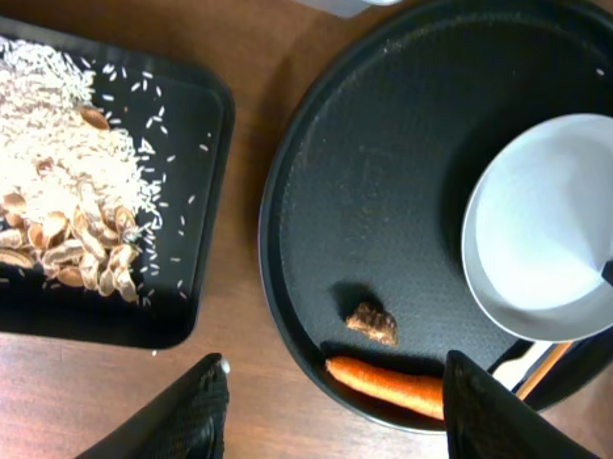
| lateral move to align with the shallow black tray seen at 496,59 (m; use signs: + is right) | +0.117 |
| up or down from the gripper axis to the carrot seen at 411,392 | down |
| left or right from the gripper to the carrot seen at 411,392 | right |
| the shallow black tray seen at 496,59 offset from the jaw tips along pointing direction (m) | 0.265 |
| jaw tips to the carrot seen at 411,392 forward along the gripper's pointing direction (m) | 0.181 |
